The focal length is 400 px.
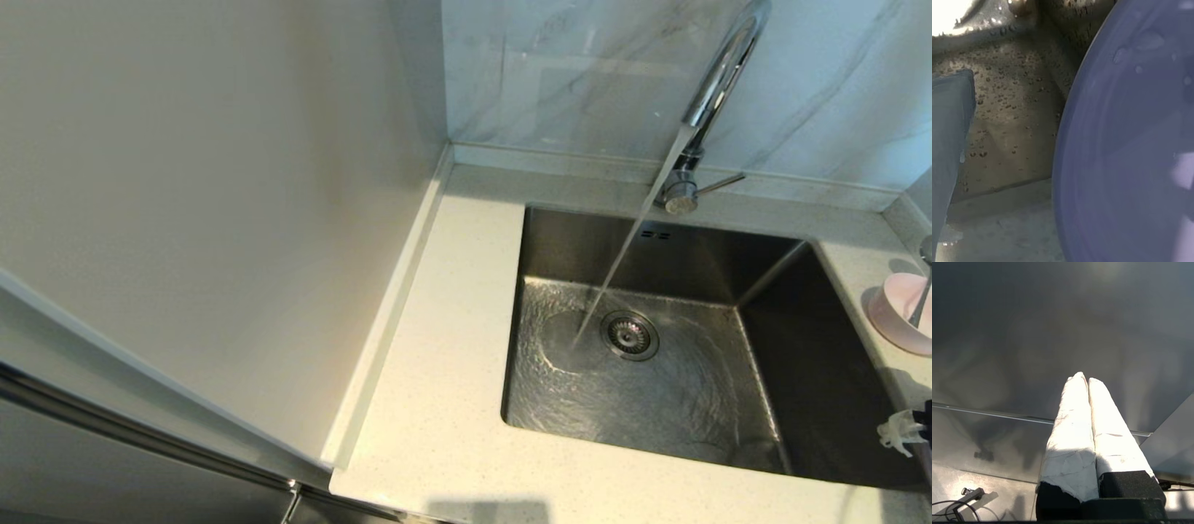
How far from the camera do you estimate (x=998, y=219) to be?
0.172 meters

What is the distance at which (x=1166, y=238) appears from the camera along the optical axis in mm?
181

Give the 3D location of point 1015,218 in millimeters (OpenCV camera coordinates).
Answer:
(-20, 37, 173)

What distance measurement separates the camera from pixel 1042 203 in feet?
0.571

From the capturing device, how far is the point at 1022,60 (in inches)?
13.34

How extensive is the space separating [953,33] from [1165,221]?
0.247 metres

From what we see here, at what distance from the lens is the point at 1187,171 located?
0.553 ft

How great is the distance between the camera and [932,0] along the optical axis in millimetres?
329

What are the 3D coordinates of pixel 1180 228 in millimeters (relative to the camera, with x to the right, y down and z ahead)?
(53, 44, 181)

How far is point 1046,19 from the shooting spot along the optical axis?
332mm

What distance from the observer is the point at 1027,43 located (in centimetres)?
34.3

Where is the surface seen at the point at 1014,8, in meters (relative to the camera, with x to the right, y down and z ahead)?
(-0.041, -0.104, 0.340)

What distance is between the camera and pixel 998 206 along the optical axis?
0.569ft

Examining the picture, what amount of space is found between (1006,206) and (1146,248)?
0.211 feet
